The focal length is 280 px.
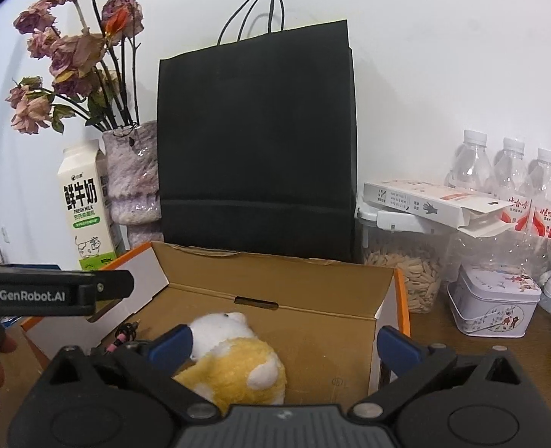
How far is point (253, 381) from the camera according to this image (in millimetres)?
165

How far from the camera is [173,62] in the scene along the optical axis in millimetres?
311

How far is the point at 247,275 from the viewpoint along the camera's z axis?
13.17 inches

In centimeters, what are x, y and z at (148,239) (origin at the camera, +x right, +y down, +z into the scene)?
(-19.7, 1.9, 40.8)

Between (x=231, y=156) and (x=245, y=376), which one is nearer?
(x=245, y=376)

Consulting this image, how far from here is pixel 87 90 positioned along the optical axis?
29.3 cm

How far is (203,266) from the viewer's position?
0.355 m

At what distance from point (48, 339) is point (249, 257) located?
250 mm

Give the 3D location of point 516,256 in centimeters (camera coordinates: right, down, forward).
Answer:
(32.6, 3.1, 28.0)

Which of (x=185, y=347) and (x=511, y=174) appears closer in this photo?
(x=185, y=347)

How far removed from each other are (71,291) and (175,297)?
254 millimetres

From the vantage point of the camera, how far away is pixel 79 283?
0.121 metres

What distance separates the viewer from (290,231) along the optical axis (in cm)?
31.3

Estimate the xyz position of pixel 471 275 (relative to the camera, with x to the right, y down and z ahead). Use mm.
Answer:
(223, 52, 263)

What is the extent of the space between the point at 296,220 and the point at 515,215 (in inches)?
11.32

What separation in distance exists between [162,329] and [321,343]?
0.184 meters

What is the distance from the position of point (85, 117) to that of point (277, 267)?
381mm

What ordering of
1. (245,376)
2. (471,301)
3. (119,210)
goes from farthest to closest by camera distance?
(119,210) → (471,301) → (245,376)

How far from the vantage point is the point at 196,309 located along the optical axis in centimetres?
33.5

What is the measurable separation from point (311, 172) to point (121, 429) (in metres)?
0.272

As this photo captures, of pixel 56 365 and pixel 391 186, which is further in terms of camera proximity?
pixel 391 186

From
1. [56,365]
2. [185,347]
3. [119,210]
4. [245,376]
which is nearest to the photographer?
[56,365]

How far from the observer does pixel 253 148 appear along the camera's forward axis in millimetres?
305
